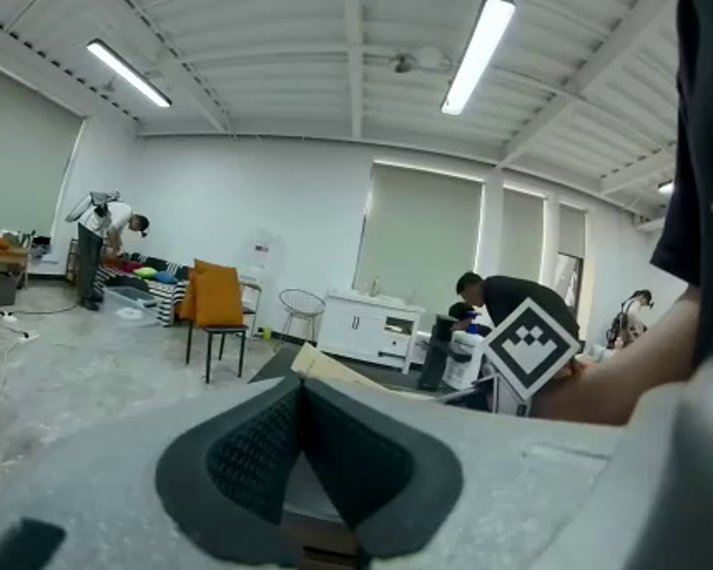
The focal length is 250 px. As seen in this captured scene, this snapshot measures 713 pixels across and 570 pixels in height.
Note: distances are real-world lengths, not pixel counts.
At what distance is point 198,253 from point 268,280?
1160mm

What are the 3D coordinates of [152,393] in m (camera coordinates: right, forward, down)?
(-1.294, 1.257, 0.761)

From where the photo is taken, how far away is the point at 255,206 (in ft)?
10.294

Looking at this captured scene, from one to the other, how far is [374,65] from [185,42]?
6.389ft

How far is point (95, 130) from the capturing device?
6.987 ft

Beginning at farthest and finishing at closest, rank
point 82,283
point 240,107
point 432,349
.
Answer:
point 240,107 > point 82,283 > point 432,349

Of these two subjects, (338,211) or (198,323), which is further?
(338,211)

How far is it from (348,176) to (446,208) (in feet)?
4.569

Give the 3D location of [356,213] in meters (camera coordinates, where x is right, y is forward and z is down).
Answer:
(0.016, 3.201, -0.929)

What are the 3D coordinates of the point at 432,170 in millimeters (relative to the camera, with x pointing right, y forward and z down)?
(1092, 3248, -1539)

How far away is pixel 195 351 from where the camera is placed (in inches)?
82.03

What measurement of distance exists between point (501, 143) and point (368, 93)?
73.76 inches

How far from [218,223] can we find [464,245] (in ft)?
11.237

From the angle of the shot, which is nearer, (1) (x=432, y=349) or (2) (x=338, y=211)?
(1) (x=432, y=349)

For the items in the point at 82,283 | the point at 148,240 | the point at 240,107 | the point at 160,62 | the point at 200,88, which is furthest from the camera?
the point at 148,240

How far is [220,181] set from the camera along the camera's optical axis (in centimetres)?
312.2

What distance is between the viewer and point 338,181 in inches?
125.68

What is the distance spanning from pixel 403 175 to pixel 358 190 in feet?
2.189

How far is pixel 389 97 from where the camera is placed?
7.784 feet

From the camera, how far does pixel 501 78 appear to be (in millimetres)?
1819

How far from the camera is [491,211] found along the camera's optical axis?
10.817ft

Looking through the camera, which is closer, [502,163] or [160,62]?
[160,62]

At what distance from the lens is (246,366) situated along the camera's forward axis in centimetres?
214.9
